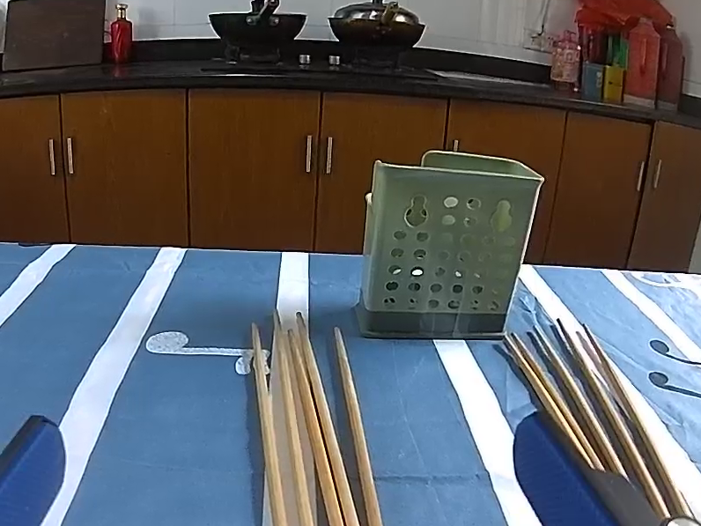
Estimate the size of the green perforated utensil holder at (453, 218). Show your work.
Physical size ≈ 15.7 cm
Edges: (442, 338), (458, 152)
Size in the image = √((458 − 442)² + (338 − 152)²) = 187 px
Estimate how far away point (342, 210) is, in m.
1.62
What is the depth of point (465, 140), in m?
1.55
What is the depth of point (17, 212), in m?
1.54
